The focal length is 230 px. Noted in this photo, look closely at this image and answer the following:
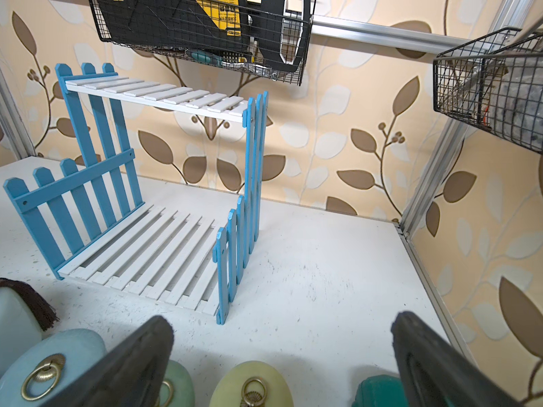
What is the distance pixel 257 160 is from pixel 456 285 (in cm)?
46.9

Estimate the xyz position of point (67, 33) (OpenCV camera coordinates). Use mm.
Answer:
(-491, -381, 556)

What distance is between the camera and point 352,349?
0.353m

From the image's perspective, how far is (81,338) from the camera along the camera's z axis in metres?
0.252

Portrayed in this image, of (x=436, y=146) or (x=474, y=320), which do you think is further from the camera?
(x=436, y=146)

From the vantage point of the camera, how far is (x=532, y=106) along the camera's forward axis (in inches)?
7.70

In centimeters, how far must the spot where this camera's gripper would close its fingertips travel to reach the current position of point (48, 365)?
26.8

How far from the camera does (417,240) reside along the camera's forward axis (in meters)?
0.614

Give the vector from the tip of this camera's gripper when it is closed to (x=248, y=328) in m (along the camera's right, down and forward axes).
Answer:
(-0.039, 0.134, 0.268)

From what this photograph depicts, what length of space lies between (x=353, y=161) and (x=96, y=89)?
0.550 meters

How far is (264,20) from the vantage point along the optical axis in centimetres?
38.7

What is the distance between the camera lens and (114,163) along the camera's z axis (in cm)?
46.0

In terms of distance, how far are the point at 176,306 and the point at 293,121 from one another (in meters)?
0.460

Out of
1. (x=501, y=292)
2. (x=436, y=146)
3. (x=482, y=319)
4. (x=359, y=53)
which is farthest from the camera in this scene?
(x=436, y=146)

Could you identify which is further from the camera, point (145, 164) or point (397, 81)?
point (145, 164)

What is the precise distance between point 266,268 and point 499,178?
0.456 m

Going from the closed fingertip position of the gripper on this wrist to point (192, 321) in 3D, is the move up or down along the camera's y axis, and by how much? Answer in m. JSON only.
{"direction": "down", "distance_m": 0.122}

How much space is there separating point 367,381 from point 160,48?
1.868 ft

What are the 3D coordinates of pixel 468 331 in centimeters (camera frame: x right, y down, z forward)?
(36.6, 22.1, 41.5)

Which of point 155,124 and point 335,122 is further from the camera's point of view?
point 155,124

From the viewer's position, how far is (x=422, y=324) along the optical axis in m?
0.080

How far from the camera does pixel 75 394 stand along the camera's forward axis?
0.206 feet

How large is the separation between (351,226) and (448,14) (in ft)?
1.493

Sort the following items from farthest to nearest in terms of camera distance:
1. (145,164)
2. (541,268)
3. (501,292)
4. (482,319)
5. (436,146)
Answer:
(145,164)
(436,146)
(482,319)
(501,292)
(541,268)

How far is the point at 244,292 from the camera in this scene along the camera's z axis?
415mm

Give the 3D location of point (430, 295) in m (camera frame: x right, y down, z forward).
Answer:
(0.348, 0.186, 0.490)

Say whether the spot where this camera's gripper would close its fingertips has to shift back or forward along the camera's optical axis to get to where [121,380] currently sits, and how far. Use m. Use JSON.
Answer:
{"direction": "back", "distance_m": 0.022}
